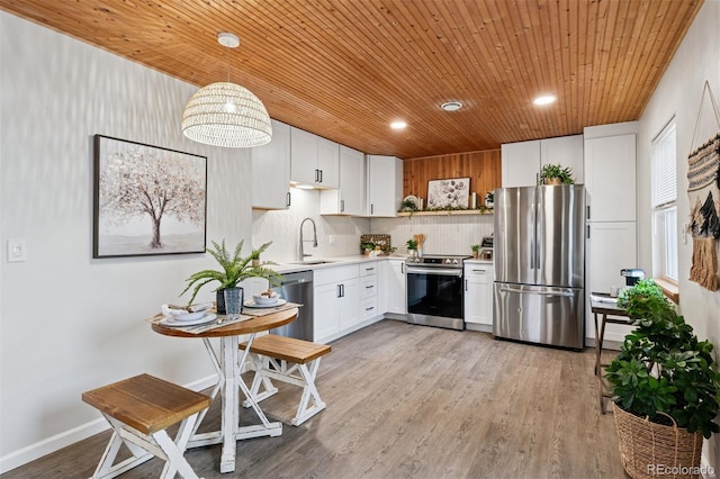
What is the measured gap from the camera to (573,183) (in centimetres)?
430

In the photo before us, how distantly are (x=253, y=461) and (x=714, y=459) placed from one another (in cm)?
224

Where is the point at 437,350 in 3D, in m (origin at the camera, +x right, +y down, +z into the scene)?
(0.81, 1.17, 4.07)

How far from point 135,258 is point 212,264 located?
2.01 ft

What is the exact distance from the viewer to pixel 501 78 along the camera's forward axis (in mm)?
2873

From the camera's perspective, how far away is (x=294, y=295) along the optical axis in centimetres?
376

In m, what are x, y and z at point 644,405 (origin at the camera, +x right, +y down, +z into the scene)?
(1.33, 0.78, 1.80)

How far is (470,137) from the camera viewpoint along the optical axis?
4617 mm

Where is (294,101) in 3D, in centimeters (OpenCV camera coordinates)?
(-58, -121, 338)

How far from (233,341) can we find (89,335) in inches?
38.9

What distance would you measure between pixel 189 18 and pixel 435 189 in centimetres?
413

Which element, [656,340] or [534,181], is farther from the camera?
[534,181]

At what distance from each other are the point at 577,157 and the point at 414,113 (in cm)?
214

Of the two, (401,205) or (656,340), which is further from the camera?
(401,205)

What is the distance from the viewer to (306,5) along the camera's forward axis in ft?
6.47

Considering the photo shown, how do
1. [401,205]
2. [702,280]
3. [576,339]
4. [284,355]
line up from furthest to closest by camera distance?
[401,205] → [576,339] → [284,355] → [702,280]

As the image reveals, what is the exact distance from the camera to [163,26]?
2148mm

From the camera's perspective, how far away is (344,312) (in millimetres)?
4551

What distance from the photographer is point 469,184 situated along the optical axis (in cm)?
542

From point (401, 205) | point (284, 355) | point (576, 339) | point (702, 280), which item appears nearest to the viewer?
point (702, 280)

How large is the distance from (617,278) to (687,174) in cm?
220

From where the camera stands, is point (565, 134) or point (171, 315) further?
point (565, 134)

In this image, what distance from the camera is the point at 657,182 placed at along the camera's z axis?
3.22m
